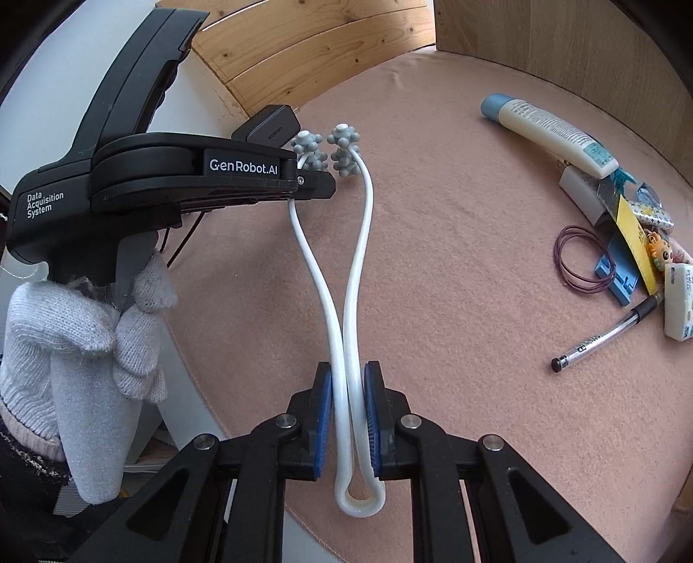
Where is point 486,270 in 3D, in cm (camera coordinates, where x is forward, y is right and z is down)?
(14.7, 8.5, -1.8)

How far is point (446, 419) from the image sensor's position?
0.12 metres

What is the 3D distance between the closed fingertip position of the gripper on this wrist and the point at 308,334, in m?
0.05

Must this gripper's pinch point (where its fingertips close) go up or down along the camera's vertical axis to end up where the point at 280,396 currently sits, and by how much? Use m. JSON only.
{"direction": "down", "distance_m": 0.023}

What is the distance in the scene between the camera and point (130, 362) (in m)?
0.08

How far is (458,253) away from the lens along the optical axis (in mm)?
156

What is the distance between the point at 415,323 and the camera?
148 millimetres

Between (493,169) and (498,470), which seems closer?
(498,470)

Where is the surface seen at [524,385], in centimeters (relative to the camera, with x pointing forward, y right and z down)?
(11.7, 9.7, 4.7)

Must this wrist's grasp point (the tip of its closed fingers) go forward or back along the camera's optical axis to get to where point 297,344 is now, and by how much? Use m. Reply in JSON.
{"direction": "forward", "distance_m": 0.035}

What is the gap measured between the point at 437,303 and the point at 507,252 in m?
0.06

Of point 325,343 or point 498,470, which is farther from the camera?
point 325,343

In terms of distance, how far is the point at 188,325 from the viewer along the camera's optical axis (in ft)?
0.66

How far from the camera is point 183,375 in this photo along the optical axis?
0.603 ft

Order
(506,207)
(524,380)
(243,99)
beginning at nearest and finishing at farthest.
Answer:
(524,380), (506,207), (243,99)

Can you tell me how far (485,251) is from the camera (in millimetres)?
151

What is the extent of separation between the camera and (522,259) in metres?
0.14

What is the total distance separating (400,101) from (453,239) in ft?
0.66

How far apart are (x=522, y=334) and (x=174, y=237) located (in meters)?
0.34

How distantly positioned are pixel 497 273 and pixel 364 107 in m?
0.24

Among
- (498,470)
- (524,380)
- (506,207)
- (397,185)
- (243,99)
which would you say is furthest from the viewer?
(243,99)

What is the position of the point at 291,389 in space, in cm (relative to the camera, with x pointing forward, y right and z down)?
(15.5, -3.4, 5.5)

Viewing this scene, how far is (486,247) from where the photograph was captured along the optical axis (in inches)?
5.99

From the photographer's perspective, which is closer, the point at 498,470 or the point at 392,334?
the point at 498,470

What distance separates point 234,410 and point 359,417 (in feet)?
0.35

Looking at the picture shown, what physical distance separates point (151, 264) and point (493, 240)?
0.614 ft

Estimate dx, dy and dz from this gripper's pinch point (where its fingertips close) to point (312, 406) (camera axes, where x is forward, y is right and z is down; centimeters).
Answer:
(-4.3, -1.3, 0.0)
